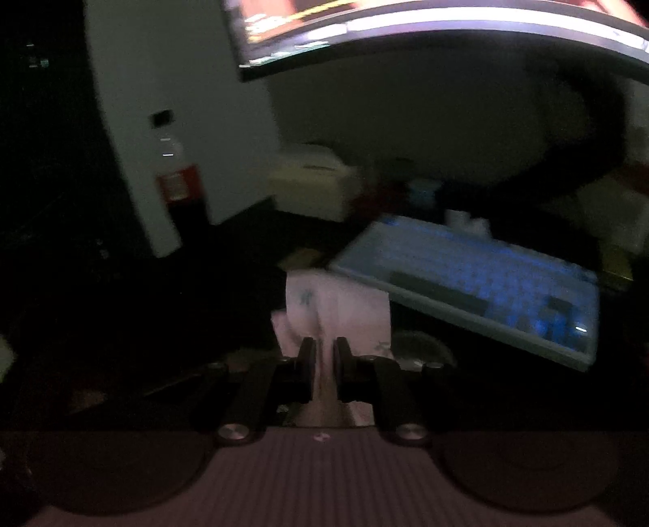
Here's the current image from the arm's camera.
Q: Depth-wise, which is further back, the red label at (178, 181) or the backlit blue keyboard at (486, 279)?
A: I'd go with the red label.
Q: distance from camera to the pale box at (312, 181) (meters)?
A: That's 0.477 m.
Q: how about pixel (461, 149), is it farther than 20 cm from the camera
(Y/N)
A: Y
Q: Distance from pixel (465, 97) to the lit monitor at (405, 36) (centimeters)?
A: About 27.4 cm.
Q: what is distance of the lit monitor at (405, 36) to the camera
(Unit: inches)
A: The camera is 7.5 in from the lit monitor at (405, 36).
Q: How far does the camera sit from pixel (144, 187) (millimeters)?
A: Estimated at 1036 mm.
